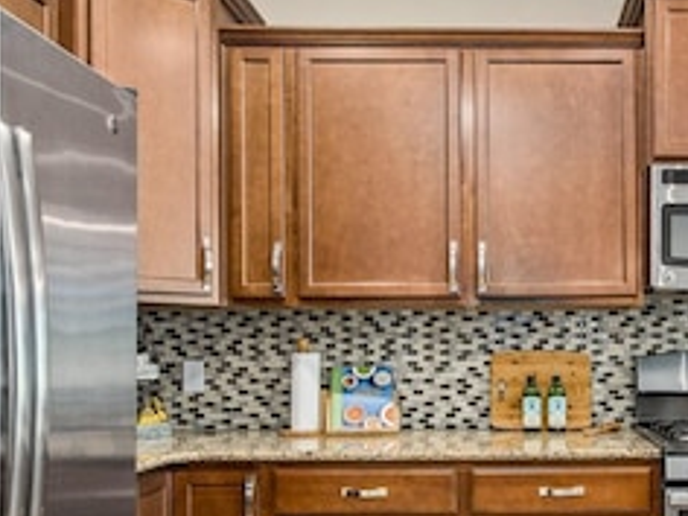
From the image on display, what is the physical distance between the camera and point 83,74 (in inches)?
82.3

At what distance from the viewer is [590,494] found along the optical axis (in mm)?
3088

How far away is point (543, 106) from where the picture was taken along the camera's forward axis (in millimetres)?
3481

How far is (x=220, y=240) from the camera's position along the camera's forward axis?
3.55m

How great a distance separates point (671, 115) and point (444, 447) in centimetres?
132

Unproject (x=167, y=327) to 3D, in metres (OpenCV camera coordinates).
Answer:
(-0.62, 0.26, 3.93)

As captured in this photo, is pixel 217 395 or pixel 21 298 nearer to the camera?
pixel 21 298

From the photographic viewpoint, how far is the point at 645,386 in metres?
3.61

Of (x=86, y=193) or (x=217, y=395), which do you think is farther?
(x=217, y=395)

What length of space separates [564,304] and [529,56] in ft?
2.77

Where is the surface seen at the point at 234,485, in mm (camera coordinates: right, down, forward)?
(-324, 705, 3261)

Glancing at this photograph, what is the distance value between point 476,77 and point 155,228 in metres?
1.15

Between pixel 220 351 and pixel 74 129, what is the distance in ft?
6.41

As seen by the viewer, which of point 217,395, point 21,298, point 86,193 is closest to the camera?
point 21,298

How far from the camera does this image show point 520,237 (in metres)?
3.46

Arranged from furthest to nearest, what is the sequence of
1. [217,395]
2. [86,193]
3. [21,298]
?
[217,395] → [86,193] → [21,298]

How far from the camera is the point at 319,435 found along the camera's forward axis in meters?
3.64

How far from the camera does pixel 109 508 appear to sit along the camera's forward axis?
2115 mm

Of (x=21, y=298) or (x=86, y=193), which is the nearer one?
(x=21, y=298)

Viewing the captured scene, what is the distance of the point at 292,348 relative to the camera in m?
3.86

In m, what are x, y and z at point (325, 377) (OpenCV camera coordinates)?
(-0.06, 0.44, 3.82)

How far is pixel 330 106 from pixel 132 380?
1.60 m

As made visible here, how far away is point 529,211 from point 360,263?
596mm
